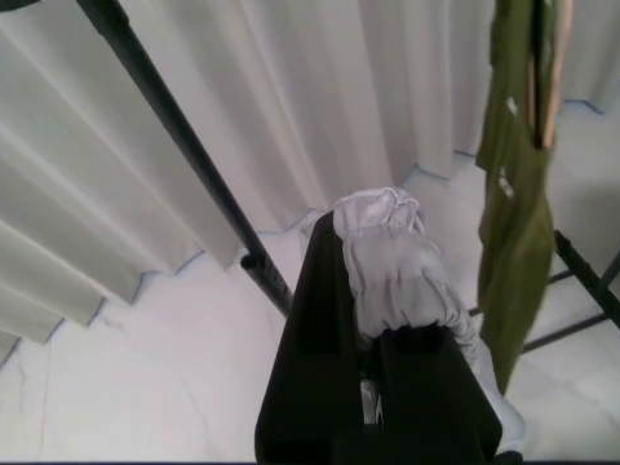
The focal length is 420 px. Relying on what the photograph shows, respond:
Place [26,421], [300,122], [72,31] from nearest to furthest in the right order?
[72,31] < [300,122] < [26,421]

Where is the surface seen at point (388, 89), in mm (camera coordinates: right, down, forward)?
(218, -401, 1170)

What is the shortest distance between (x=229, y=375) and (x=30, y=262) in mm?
694

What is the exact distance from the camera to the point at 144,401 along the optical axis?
4.264ft

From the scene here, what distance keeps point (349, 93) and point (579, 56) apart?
32.87 inches

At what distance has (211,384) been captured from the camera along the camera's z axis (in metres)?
1.278

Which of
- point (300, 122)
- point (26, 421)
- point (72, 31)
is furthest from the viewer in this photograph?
point (26, 421)

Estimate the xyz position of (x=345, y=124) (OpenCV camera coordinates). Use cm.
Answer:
(10.0, -30.7, 118.9)

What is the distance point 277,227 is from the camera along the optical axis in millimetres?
1483

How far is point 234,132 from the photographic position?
43.92 inches

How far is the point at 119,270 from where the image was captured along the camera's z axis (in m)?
1.441

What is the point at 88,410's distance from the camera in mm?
1329

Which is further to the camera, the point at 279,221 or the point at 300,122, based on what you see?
the point at 279,221

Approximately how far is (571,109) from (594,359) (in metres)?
0.950

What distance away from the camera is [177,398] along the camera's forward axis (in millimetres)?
1278

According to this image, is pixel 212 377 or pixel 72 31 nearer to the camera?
pixel 72 31

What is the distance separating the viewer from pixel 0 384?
4.806 feet

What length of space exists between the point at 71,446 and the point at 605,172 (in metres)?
1.909

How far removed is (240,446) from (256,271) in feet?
2.644

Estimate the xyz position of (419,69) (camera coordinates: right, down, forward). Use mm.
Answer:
(302, -454, 1157)

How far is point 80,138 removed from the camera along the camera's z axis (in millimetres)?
1029

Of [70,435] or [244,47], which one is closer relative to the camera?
[244,47]

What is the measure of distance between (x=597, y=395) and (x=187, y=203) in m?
1.215
